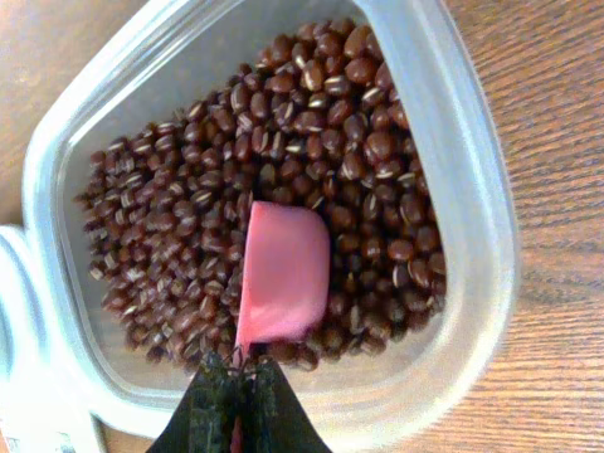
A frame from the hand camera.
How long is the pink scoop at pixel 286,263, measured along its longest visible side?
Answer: Around 3.5 cm, longest side.
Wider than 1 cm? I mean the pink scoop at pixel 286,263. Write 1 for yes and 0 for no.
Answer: 1
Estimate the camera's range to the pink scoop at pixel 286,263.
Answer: Around 10.5 cm.
